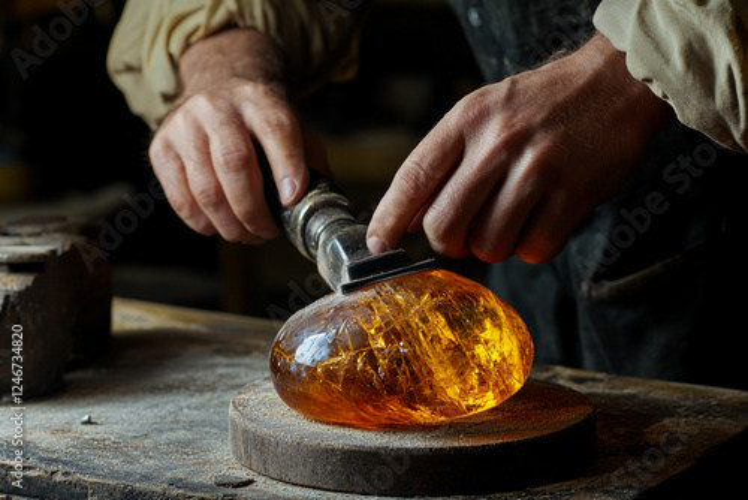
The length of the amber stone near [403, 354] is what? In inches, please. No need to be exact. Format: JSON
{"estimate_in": 6}
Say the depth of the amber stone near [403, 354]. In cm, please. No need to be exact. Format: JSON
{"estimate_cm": 81}
